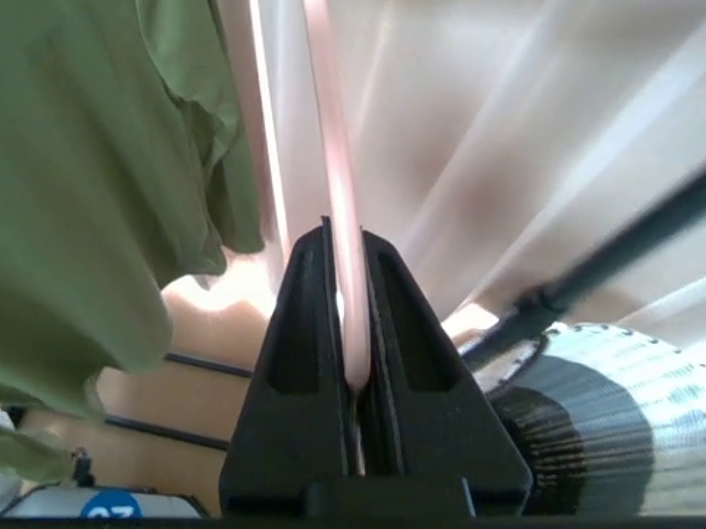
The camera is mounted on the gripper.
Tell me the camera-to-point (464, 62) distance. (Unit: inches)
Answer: 18.3 in
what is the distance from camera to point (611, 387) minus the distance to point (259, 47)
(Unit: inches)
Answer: 13.4 in
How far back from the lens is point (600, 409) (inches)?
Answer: 33.6 in
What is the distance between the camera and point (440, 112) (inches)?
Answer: 20.8 in
